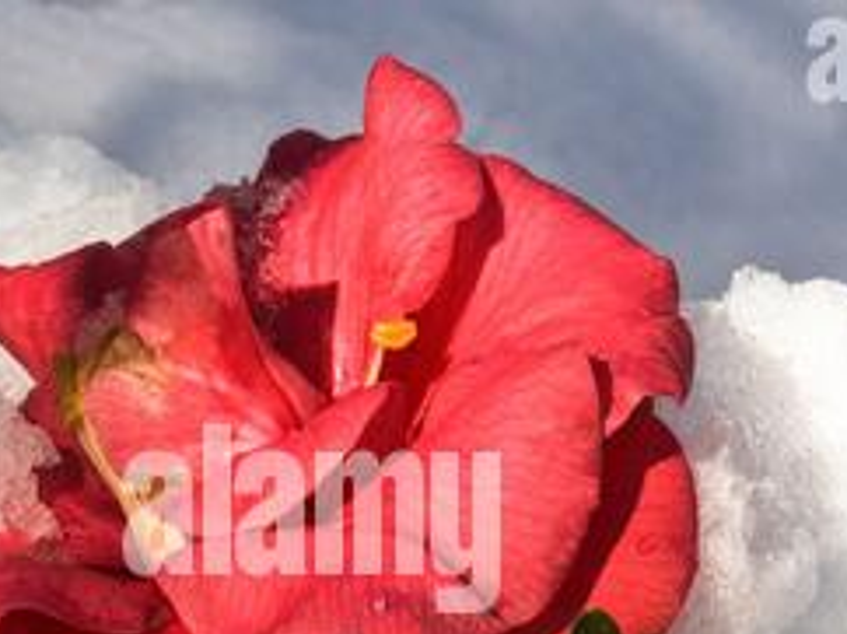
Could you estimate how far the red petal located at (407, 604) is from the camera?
Approximately 0.368 meters.

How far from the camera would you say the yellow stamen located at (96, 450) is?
Around 0.396 meters.

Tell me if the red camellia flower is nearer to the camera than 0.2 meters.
No

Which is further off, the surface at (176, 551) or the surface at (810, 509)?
The surface at (810, 509), it's more distant.

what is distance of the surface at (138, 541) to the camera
0.392 meters or so.

